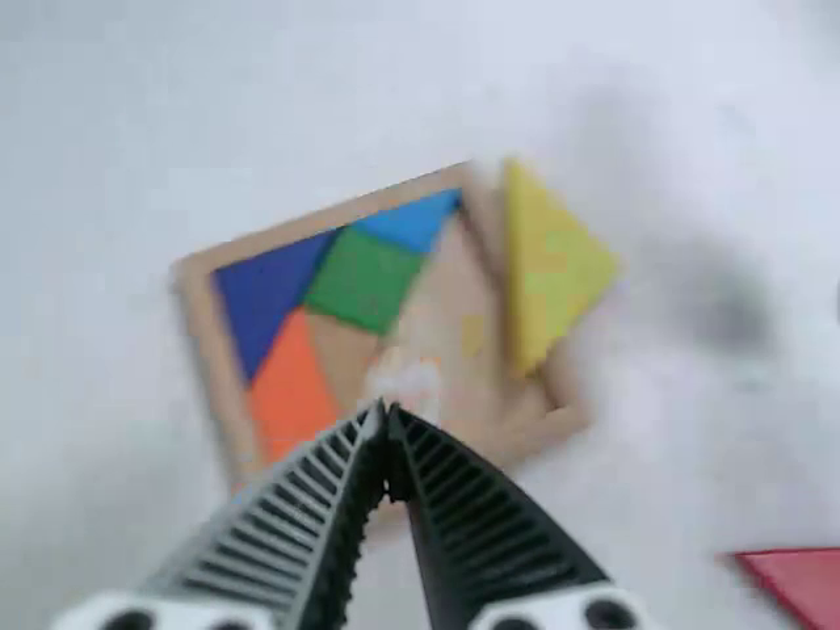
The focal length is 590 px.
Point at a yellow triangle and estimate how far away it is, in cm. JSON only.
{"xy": [551, 263], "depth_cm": 23.3}
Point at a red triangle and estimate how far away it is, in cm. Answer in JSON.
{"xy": [801, 583], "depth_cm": 21.0}
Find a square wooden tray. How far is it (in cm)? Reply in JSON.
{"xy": [198, 330], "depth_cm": 21.8}
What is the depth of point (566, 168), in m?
0.261
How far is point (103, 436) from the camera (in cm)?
20.7
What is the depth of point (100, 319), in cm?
22.0
